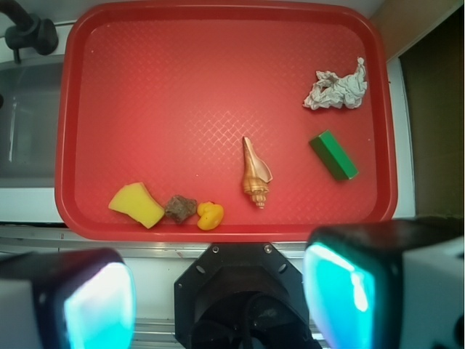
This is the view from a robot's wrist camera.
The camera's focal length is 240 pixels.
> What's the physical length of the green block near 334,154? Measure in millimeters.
around 59 mm
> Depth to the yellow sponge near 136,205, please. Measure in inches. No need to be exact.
I'd estimate 10 in.
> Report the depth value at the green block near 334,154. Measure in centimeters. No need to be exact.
I'd estimate 26 cm.
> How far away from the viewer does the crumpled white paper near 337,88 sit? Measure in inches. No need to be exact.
10 in, roughly.
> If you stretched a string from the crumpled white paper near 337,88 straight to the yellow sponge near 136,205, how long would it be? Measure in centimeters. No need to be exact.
Somewhere around 26 cm.
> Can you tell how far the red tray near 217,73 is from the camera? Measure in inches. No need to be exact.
Roughly 12 in.
